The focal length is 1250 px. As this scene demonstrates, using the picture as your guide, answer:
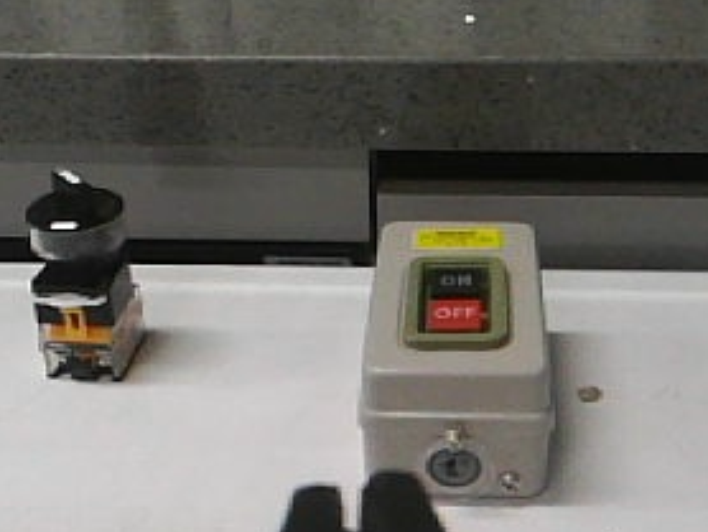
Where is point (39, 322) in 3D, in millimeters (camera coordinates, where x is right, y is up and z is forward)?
(-112, -20, 448)

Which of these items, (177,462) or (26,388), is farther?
(26,388)

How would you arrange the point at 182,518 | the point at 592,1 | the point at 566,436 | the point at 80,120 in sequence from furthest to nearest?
the point at 592,1
the point at 80,120
the point at 566,436
the point at 182,518

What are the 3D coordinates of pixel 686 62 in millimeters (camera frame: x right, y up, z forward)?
(124, 76, 468)

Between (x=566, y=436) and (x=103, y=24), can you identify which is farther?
(x=103, y=24)

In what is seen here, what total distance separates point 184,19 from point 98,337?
0.16 metres

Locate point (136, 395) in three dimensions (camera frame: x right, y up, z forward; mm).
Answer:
(-78, -47, 452)

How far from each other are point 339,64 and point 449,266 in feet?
0.34

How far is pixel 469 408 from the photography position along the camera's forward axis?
37.5cm

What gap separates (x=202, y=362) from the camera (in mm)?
471

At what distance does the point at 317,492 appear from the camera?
108 mm

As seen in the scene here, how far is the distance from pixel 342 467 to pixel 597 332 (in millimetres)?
124

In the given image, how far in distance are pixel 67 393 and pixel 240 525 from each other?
100mm

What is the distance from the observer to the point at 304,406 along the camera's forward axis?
1.460 ft

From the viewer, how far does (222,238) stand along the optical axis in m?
0.54

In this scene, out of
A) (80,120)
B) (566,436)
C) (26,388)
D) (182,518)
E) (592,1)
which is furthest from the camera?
(592,1)

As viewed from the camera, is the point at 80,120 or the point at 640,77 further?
the point at 80,120

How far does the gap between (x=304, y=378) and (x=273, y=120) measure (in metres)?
0.11

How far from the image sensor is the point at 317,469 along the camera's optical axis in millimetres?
413

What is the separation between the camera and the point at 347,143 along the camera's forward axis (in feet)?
1.63

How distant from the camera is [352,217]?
1.729 ft

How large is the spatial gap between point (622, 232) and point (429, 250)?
12.2 centimetres

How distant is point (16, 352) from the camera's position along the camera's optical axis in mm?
479
